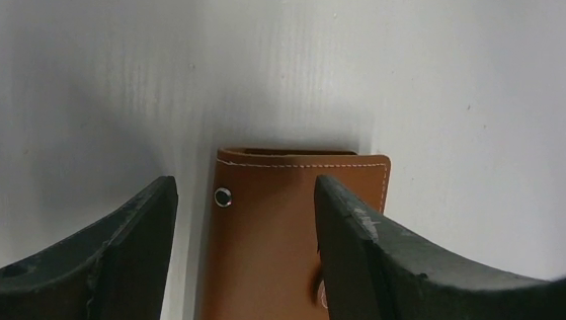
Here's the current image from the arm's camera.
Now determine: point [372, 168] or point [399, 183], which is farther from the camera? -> point [399, 183]
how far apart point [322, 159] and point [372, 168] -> 0.028 metres
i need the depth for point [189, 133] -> 0.150 metres
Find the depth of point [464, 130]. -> 0.244 metres
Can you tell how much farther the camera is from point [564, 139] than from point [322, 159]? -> 0.147 metres
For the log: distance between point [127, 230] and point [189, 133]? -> 0.062 metres
